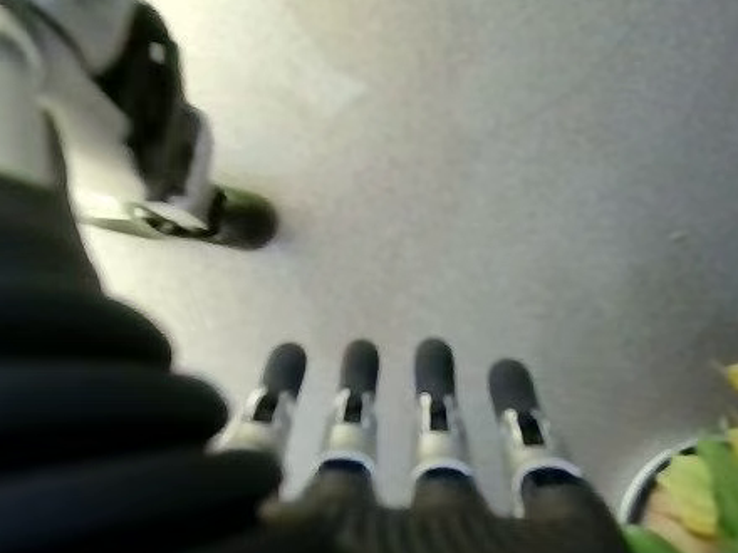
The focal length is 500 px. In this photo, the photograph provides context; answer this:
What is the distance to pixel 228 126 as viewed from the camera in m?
0.41

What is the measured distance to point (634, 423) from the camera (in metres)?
0.49

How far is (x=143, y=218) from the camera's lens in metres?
0.39

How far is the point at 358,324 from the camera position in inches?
17.29

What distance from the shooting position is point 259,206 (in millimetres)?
413

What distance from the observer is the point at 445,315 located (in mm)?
452
